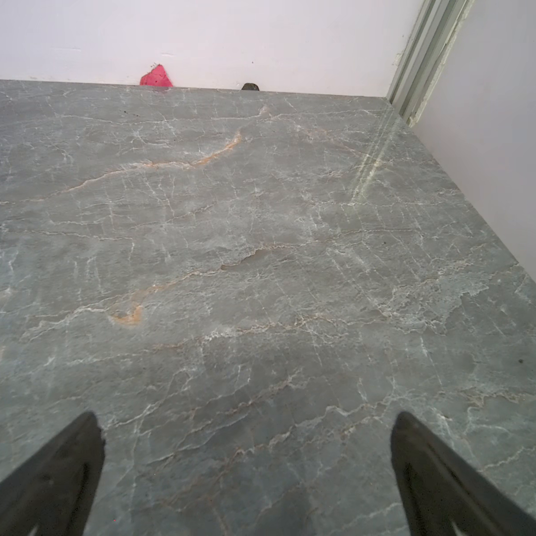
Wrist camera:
Q1. Do I correct left or right to get aligned with the pink scrap at (156, 76)?
A1. left

Q2. How far ahead, along the approach direction, is the pink scrap at (156, 76) from the gripper fingers? A rough figure will do.
A2. approximately 35 centimetres

Q3. How much up-down offset separates the pink scrap at (156, 76) from the TCP's approach line in the tool frame? A rough figure will do.
A3. up 11 centimetres

